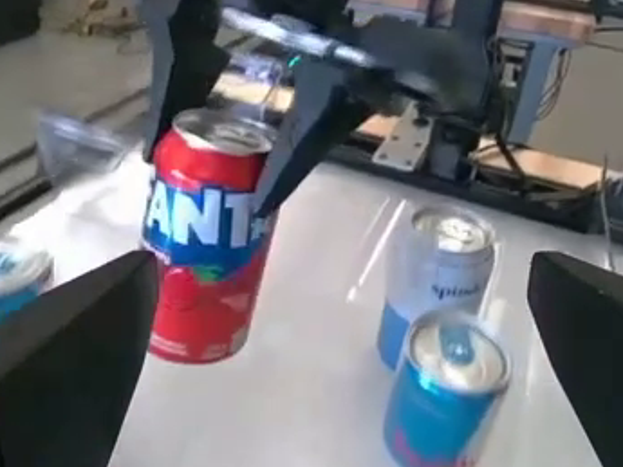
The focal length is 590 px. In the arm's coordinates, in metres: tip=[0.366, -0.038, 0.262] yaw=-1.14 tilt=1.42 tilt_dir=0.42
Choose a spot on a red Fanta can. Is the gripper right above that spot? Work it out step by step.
Red Fanta can: at (203, 238)
Going straight down, the gripper lands: below the picture
Offset right in the picture: about -0.046 m
Offset up in the picture: about 0.123 m
Picture right, in the arm's axes = (cos(yaw), sin(yaw)) = (cos(-1.14), sin(-1.14)) = (0.418, -0.909)
Picture up, in the arm's axes = (-sin(yaw), cos(yaw)) = (0.909, 0.418)
Move = offset right * picture right + offset up * picture up = -0.046 * (0.418, -0.909) + 0.123 * (0.909, 0.418) = (0.093, 0.093) m
Target = tip + move = (0.366, -0.038) + (0.093, 0.093) = (0.459, 0.055) m
Length of the move = sqrt(0.093^2 + 0.093^2) = 0.132 m
Lined up (within 0.02 m)? 0.132 >= 0.02, so no
